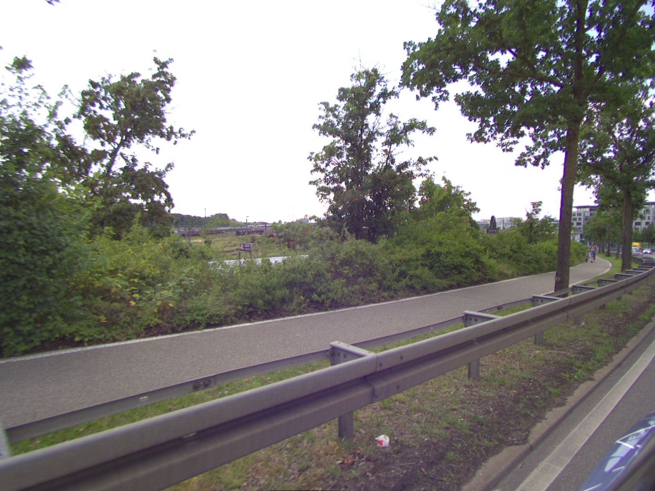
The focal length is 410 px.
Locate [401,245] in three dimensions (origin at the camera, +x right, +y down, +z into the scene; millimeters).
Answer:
(2135, 8, 11955)

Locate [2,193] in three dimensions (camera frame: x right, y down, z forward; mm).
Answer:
(-3670, -568, 4375)

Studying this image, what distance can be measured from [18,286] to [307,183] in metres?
8.44

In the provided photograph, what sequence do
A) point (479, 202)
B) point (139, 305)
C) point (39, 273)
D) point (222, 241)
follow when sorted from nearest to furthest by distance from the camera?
point (39, 273) → point (139, 305) → point (222, 241) → point (479, 202)

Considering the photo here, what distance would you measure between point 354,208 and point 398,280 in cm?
277

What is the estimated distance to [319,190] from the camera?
1174cm

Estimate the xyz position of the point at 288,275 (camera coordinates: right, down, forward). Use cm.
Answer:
(-71, 52, 730)

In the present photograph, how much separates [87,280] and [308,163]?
873 centimetres

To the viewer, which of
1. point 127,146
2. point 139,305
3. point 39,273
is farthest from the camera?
point 127,146

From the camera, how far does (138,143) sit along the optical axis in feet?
38.3

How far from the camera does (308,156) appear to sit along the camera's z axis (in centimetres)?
1355

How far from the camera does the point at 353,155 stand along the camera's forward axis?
12572mm

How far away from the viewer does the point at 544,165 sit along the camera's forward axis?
60.0ft

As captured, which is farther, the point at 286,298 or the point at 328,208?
the point at 328,208

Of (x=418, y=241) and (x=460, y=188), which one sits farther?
(x=460, y=188)

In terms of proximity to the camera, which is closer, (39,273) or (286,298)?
(39,273)

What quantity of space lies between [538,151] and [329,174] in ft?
33.6

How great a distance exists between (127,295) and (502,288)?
9901mm

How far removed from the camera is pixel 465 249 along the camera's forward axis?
42.0 feet

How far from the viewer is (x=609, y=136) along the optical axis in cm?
1758

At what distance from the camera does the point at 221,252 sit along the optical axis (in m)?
8.26

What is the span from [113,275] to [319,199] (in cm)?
654

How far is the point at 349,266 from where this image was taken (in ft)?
29.4
